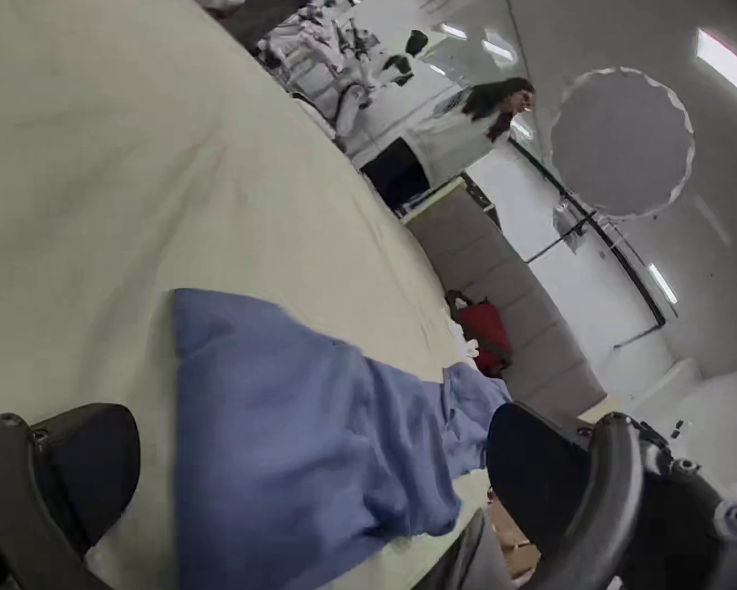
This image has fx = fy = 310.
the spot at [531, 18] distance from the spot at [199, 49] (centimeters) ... 728
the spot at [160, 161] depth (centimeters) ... 15
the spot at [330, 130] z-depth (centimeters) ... 237
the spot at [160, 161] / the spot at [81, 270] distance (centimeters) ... 10
